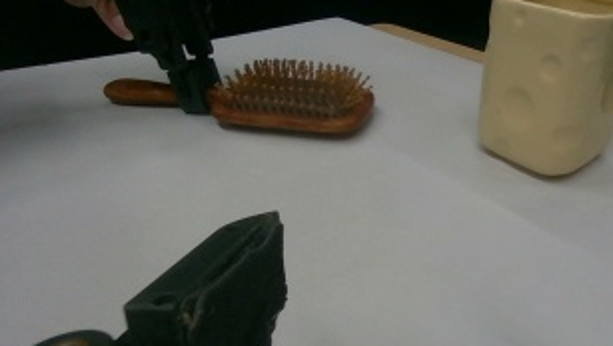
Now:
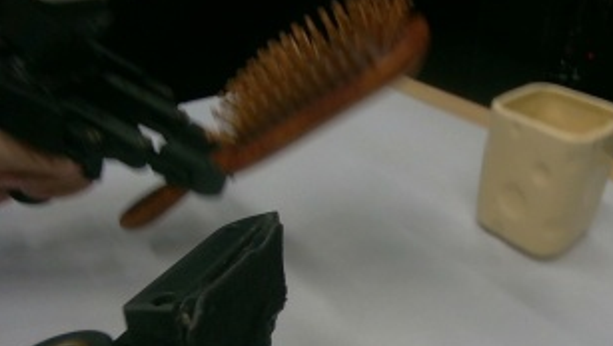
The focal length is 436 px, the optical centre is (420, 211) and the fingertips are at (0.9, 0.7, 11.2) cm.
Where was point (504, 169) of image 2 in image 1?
[507, 72]
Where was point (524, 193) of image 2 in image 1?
[530, 95]
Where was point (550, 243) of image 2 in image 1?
[561, 157]
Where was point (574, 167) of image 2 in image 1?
[589, 53]
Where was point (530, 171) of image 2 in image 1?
[537, 66]
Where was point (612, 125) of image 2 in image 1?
out of view
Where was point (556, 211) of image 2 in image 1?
[568, 113]
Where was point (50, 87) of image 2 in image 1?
out of view
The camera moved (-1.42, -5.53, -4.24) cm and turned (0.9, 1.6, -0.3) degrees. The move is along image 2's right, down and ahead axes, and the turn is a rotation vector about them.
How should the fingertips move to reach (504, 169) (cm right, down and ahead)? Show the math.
Same point in image 1: (507, 72)
Lens distortion: small
With the camera's turn undone = (507, 72) rotated by (-0.9, -1.6, 0.3) degrees = (495, 81)
Parallax in y = 81 - 169 = -88 px
Pixels from centre = 81 - 211 = -130 px
Depth = (focal length × move down - pixels from centre × move ahead) / parallax = (436 × (-5.53) - (-130) × (-4.24)) / (-88) = (-2411.08 - 551.2) / (-88) = -2962.28 / (-88) = 33.7 cm
Right of the camera = (x - centre x) × depth / focal length = (504 - 420) × 33.7 / 436 = 6.5 cm
Down from the camera = (y - centre y) × depth / focal length = (169 - 211) × 33.7 / 436 = -3.2 cm
Offset = (right, down, depth) - fingertips = (6.5, -3.2, 33.7) - (0.9, 0.7, 11.2) = (5.6, -3.9, 22.5) cm
If I closed now, would that point be between the fingertips? no
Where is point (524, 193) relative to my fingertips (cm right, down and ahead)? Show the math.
Same point in image 1: (530, 95)
Lens distortion: small
With the camera's turn undone = (530, 95) rotated by (-0.9, -1.6, 0.3) degrees = (517, 104)
Parallax in y = 104 - 193 = -89 px
Pixels from centre = 104 - 211 = -107 px
Depth = (focal length × move down - pixels from centre × move ahead) / parallax = (436 × (-5.53) - (-107) × (-4.24)) / (-89) = (-2411.08 - 453.68) / (-89) = -2864.76 / (-89) = 32.2 cm
Right of the camera = (x - centre x) × depth / focal length = (524 - 420) × 32.2 / 436 = 7.7 cm
Down from the camera = (y - centre y) × depth / focal length = (193 - 211) × 32.2 / 436 = -1.3 cm
Offset = (right, down, depth) - fingertips = (7.7, -1.3, 32.2) - (0.9, 0.7, 11.2) = (6.8, -2.0, 21.0) cm
If I closed now, would that point be between the fingertips? no
